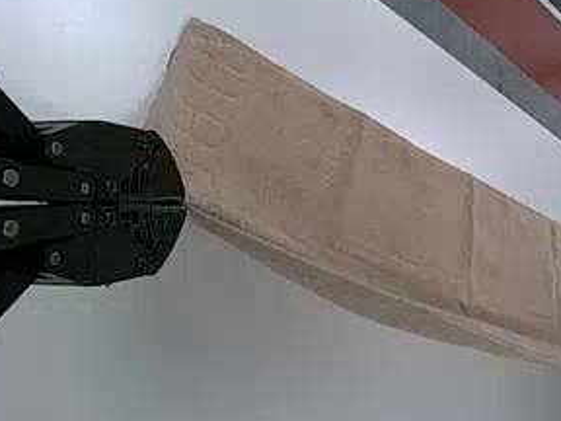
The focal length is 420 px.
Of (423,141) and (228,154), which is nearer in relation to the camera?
(228,154)

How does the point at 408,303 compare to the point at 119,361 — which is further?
the point at 408,303

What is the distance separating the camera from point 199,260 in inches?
14.39

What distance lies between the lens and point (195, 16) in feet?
1.401

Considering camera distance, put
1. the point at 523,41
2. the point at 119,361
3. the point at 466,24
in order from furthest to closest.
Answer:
the point at 523,41 > the point at 466,24 > the point at 119,361

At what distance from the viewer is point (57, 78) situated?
1.154 ft

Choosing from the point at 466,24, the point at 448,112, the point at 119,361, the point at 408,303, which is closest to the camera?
the point at 119,361

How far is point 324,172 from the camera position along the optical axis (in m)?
0.447

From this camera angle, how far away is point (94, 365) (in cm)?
31.2

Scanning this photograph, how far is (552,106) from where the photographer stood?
2474 mm

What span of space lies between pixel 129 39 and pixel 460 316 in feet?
1.484

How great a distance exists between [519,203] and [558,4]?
3.297 m

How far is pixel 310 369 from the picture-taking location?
15.14 inches

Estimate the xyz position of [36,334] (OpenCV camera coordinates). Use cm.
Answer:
(-16.3, 8.3, 30.2)

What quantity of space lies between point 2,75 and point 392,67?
42.4cm

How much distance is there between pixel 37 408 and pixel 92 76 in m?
0.250

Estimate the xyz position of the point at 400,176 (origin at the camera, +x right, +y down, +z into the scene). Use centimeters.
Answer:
(14.6, -4.1, 49.9)

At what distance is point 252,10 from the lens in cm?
46.2

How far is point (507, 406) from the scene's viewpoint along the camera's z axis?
1.597ft

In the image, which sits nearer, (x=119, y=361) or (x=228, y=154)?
(x=119, y=361)

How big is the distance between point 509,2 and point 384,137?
275.6 centimetres

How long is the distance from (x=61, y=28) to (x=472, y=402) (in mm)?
553

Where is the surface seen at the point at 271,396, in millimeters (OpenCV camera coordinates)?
(-6, 158, 362)
